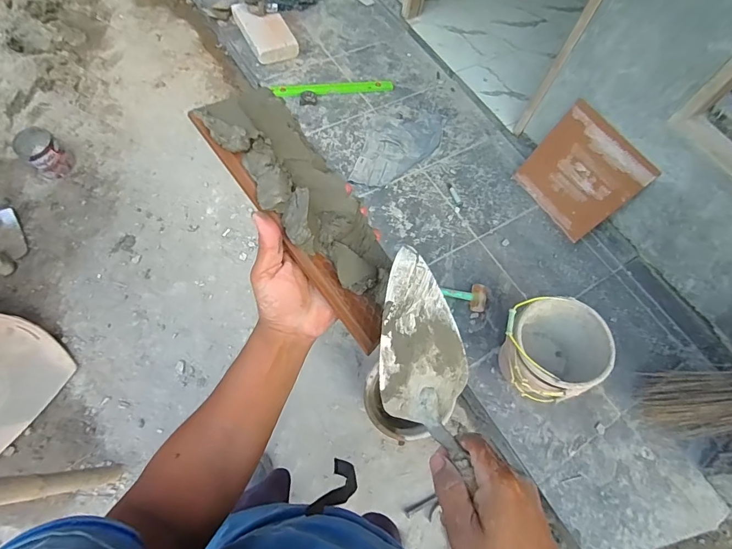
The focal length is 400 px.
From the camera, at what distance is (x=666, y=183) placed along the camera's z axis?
1.429m

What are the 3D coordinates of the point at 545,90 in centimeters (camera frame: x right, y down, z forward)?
(75.6, -77.2, 166.9)

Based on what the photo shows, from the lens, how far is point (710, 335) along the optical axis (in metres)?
1.492

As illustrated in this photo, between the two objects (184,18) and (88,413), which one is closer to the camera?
(88,413)

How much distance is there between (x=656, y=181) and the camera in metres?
1.450

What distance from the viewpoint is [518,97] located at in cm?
203.1

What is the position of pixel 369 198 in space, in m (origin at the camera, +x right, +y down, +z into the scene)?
(0.013, -0.322, 1.680)

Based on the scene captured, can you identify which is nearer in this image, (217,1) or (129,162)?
(129,162)

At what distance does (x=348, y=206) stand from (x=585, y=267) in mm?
1589

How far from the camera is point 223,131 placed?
0.325 metres

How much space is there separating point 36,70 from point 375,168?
5.249ft

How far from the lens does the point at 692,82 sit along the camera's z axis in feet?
4.081

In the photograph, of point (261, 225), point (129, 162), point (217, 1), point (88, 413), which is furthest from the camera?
point (217, 1)

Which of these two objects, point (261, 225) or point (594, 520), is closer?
point (261, 225)

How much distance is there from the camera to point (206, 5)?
217.7 cm

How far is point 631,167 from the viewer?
1.465 meters

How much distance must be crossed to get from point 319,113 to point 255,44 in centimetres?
50.0

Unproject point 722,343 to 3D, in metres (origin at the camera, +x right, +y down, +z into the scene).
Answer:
(1.313, 0.256, 1.462)

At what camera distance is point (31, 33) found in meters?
1.991

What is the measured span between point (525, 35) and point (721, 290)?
1652 millimetres

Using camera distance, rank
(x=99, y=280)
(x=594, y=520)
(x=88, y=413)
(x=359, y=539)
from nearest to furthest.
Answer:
(x=359, y=539) → (x=594, y=520) → (x=88, y=413) → (x=99, y=280)

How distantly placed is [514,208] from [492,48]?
1031 mm

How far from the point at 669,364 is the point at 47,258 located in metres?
2.455
